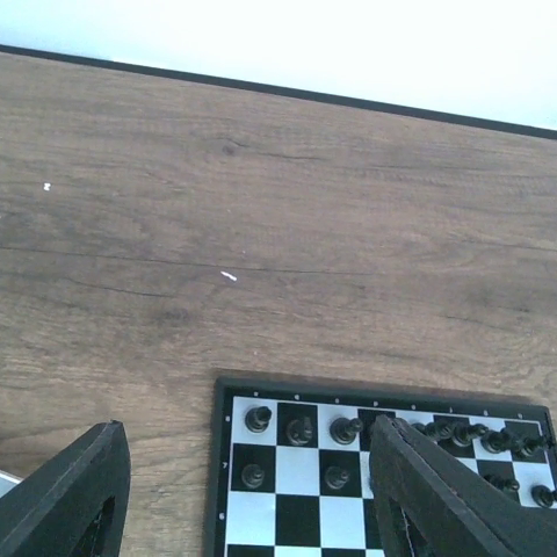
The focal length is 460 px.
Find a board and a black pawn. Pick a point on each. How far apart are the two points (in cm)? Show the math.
Board: pixel (286, 513), depth ~ 30.8 cm
Black pawn: pixel (345, 429), depth ~ 32.9 cm
Gap across the image ~ 6.7 cm
Depth gap = 32.9 - 30.8 = 2.1 cm
Total distance = sqrt(gap across the image**2 + depth gap**2) = sqrt(6.7**2 + 2.1**2) = 7.0 cm
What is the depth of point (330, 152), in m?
0.492
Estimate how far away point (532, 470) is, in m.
0.353
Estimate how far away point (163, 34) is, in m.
0.487
